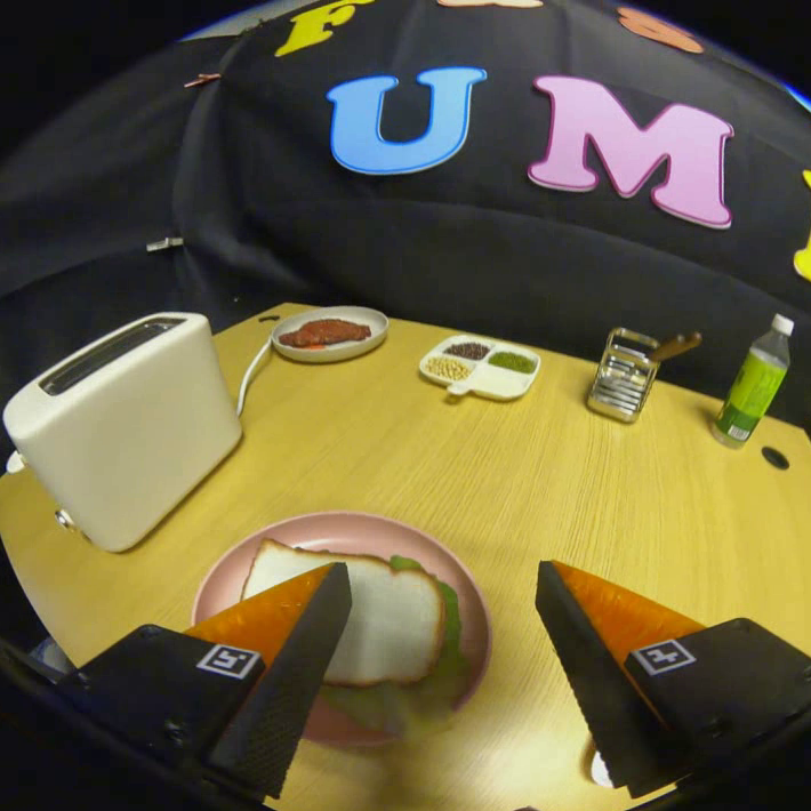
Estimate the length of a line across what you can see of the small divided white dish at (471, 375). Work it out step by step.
Physical size ≈ 16.8 cm
Edge pixels: (419, 361), (539, 373)
Size in the image = √((539 - 419)² + (373 - 361)²) = 121 px
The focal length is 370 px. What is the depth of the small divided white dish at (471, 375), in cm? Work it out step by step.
Distance from the camera = focal length × physical size / size in the image = 370 × 16.8 / 121 = 51.4 cm
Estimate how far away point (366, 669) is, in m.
0.17
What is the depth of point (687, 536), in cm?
28.3
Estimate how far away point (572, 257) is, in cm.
53.6
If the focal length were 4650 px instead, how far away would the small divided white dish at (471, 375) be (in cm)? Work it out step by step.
Distance from the camera = focal length × physical size / size in the image = 4650 × 16.8 / 121 = 645.6 cm
